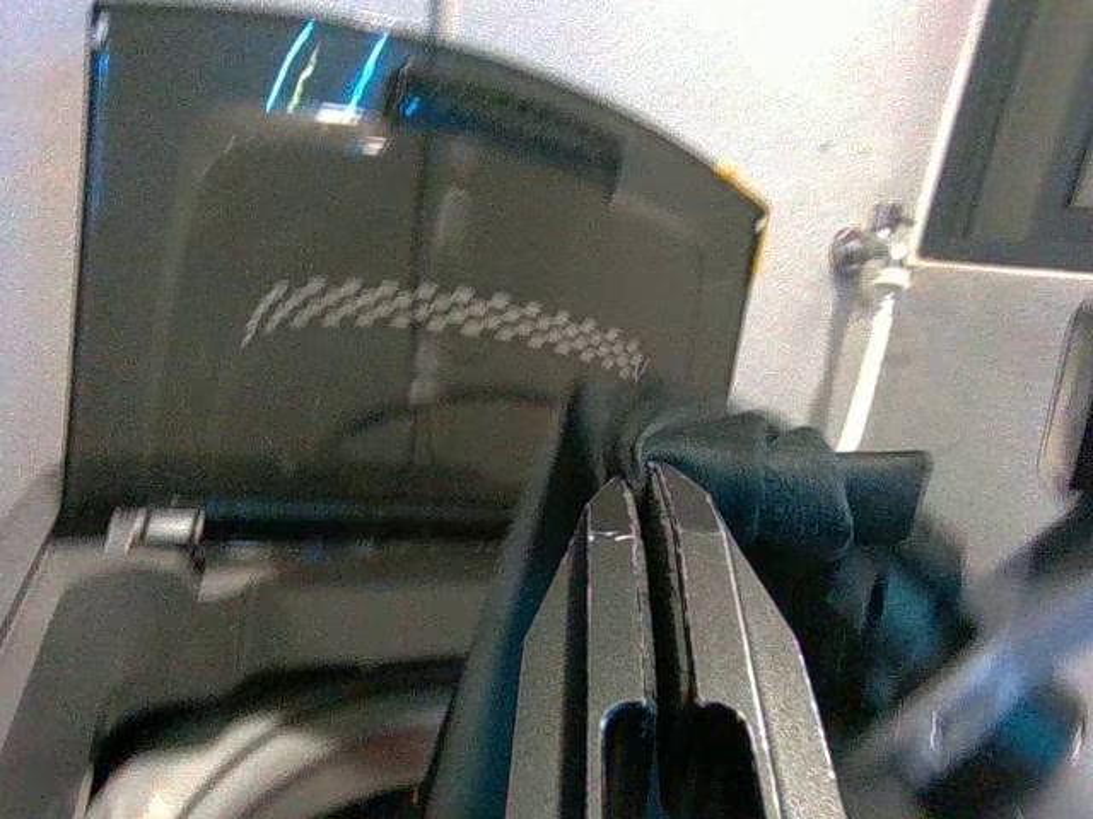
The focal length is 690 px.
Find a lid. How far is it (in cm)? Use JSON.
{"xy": [366, 243], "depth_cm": 40.1}
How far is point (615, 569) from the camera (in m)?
0.081
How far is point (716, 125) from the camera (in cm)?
68.2
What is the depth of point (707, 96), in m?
0.670
